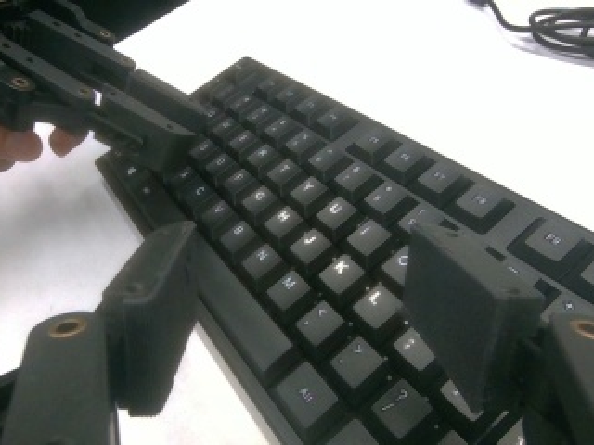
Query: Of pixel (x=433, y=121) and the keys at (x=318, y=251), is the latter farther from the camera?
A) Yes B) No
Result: B
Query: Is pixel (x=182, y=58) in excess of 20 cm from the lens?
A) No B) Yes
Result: B
